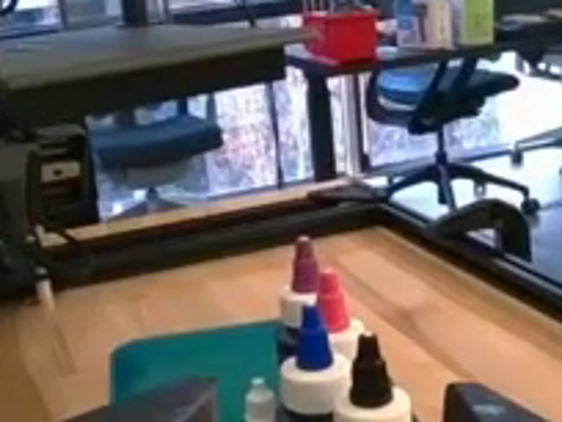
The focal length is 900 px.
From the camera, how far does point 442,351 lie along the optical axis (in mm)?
565

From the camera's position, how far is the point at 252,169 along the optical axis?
10.867 ft

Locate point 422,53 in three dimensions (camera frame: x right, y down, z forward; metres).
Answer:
(0.382, -0.421, 2.467)

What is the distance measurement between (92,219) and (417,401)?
257 mm

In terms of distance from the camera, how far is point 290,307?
1.348 feet

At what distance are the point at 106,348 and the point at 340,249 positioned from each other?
245mm

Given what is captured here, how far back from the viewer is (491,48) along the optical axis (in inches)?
99.84

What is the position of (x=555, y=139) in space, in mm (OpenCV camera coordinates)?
(1171, -301, 3895)

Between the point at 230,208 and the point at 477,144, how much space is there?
9.954 feet

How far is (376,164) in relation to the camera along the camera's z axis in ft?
11.998

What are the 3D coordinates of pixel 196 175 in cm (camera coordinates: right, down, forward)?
(-30.5, -12.5, 324.7)

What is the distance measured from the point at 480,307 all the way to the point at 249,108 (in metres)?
2.679

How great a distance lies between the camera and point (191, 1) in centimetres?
349.0

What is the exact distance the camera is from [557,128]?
3898 mm

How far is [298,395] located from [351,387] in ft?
0.095

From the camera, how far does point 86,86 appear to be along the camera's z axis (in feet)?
3.507

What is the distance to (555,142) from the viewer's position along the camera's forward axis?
3.894 m
